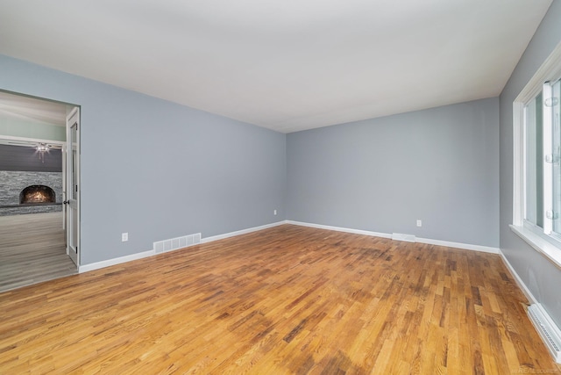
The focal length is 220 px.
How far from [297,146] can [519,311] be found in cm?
487

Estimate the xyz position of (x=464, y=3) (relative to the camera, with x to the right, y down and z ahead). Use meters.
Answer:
(1.38, -1.38, 1.66)

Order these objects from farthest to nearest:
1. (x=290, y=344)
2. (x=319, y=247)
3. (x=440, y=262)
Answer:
1. (x=319, y=247)
2. (x=440, y=262)
3. (x=290, y=344)

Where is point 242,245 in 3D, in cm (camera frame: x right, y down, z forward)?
(-71, 107, 410)

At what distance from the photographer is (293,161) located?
6.06 metres

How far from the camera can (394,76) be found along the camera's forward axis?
282 cm

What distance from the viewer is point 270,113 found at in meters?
4.41

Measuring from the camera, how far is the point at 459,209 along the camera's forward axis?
384 centimetres

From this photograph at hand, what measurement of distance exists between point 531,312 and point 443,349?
1.04m

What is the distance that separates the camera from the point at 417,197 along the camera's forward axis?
4234 millimetres

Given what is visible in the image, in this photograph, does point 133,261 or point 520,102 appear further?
point 133,261

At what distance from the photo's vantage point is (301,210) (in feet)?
19.4

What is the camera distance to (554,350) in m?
1.43

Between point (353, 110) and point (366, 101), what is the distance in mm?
474

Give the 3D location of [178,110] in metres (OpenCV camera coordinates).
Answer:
(-1.77, -1.34, 3.83)

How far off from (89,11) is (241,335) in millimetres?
2784

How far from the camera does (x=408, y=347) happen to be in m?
1.54

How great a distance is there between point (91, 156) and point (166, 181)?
1.02 meters

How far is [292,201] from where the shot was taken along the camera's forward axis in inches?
241

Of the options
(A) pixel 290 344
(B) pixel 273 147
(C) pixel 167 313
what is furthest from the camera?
(B) pixel 273 147

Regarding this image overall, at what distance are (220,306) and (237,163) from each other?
129 inches

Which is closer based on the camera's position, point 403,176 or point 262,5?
point 262,5
